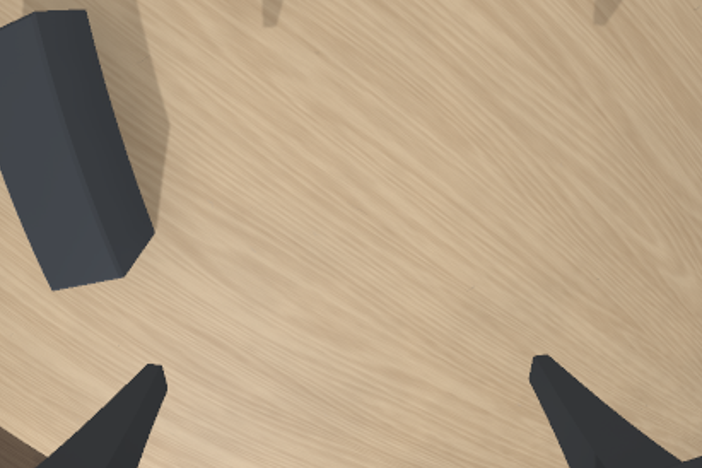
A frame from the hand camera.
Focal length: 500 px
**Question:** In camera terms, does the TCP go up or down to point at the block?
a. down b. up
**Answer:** b. up

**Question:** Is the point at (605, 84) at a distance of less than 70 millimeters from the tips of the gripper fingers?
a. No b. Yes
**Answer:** a. No

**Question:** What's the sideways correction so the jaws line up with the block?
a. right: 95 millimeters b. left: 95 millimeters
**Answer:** b. left: 95 millimeters

